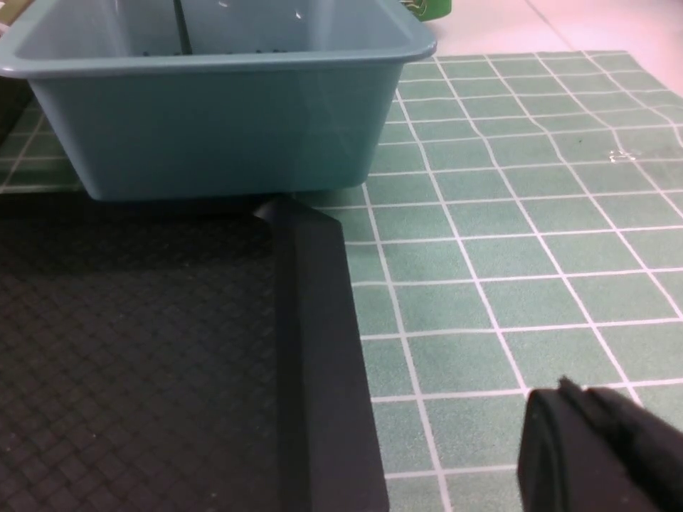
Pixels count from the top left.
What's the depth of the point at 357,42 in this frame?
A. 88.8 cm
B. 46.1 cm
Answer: B.
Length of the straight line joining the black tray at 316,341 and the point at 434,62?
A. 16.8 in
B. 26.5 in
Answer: A.
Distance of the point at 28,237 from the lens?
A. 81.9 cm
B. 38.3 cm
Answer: B.
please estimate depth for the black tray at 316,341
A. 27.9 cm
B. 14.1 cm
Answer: A.
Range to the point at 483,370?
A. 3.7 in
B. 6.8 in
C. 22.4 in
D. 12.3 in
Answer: D.
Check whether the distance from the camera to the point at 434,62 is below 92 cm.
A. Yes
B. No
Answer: A.
